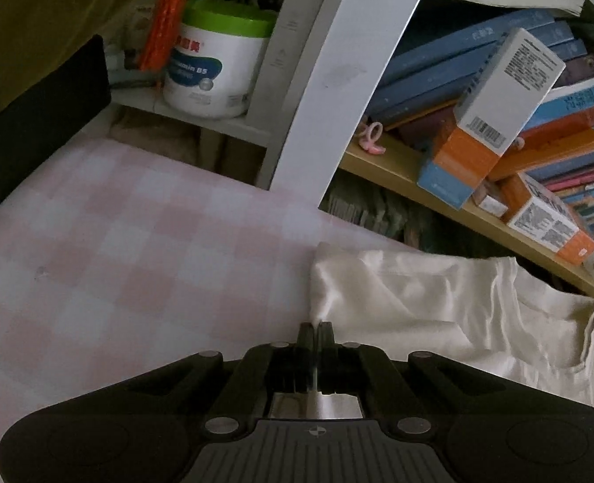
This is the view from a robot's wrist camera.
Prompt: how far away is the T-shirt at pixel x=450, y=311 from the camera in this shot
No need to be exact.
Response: 0.21 m

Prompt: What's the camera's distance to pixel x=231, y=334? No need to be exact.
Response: 0.16 m

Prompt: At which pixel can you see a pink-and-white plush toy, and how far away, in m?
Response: Not in frame

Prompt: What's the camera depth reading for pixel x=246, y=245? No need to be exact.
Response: 0.20 m

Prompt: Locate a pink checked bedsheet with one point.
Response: x=120, y=254

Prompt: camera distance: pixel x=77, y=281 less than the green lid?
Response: Yep

